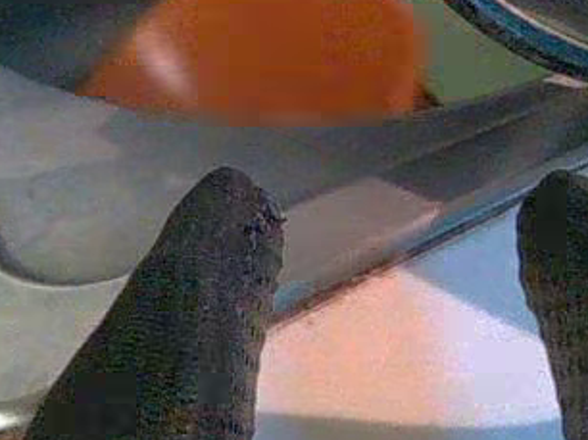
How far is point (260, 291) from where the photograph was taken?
9.1 centimetres

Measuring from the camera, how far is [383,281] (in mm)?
153

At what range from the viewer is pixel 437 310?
14.8 centimetres

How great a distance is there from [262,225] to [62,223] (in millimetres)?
69

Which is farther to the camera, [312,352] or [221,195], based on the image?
[312,352]

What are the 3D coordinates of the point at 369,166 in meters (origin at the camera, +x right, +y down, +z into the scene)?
(0.017, -0.012, 0.173)

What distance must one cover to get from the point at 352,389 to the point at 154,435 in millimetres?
77

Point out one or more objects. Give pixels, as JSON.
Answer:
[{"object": "orange plate", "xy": [264, 45]}]

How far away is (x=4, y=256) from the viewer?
14.6 centimetres

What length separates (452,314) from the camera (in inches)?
5.83

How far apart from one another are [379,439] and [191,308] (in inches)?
2.62

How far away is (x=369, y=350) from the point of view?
0.141m

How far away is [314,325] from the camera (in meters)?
0.145

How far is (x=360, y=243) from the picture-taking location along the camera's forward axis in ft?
0.504

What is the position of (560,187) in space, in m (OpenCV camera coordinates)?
(0.033, -0.004, 0.096)

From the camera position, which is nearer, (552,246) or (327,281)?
(552,246)

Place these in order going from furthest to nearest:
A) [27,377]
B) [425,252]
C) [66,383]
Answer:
[425,252] > [27,377] > [66,383]
